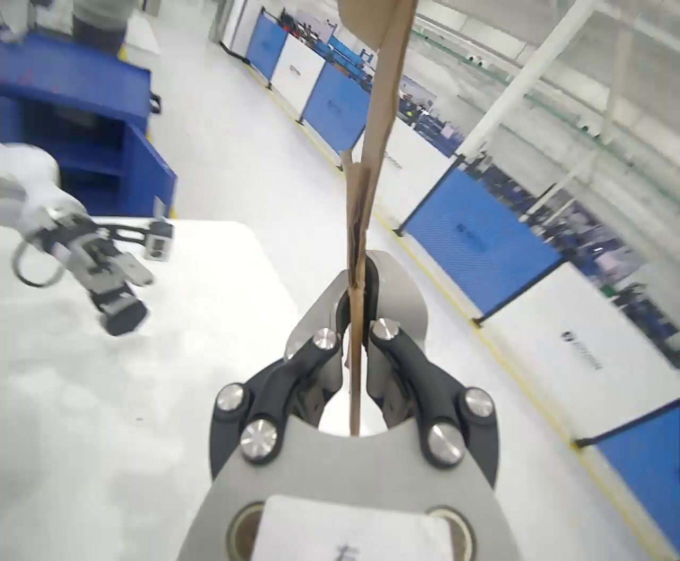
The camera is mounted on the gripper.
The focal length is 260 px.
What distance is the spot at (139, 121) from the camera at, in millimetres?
756mm.
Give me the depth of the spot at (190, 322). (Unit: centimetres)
52.6cm.
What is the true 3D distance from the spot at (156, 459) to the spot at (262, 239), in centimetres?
171.5cm.
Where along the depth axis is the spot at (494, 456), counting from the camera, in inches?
2.4in.
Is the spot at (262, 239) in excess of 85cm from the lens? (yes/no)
Yes.
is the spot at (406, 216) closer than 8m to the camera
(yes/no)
Yes.
